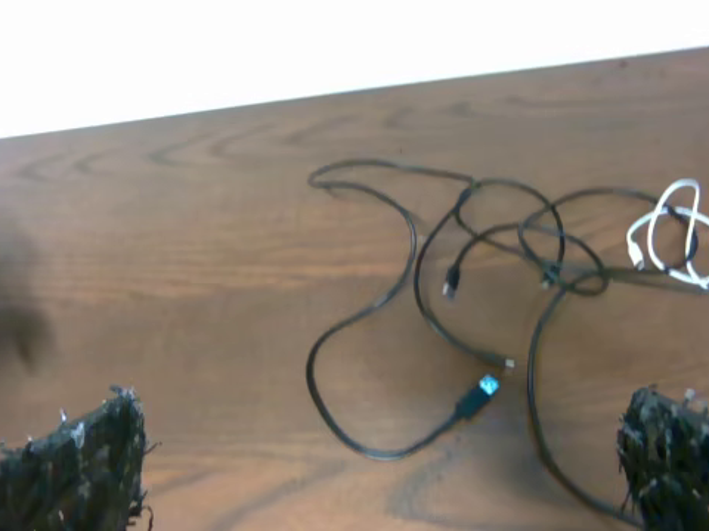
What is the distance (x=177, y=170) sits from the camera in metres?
0.64

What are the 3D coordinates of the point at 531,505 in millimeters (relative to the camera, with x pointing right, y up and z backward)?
(126, -172, -337)

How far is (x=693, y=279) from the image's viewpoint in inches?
16.67

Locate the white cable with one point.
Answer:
(696,252)

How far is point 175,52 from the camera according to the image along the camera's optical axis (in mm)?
653

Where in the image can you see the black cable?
[418, 295]

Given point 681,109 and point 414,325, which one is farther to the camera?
point 681,109

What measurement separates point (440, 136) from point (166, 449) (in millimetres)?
460

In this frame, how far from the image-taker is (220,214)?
57.4 centimetres

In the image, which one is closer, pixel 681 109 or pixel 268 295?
pixel 268 295

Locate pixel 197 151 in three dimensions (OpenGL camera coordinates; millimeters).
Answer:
(-214, 156, -659)

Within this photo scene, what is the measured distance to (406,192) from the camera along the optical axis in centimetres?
55.1

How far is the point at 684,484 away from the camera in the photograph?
73 mm

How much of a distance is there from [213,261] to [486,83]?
1.447ft

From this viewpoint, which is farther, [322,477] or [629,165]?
[629,165]

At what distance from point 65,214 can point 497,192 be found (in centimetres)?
53.3

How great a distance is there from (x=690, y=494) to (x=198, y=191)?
1.980 feet

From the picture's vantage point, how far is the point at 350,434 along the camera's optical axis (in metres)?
0.39

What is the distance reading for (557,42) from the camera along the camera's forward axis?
24.89 inches
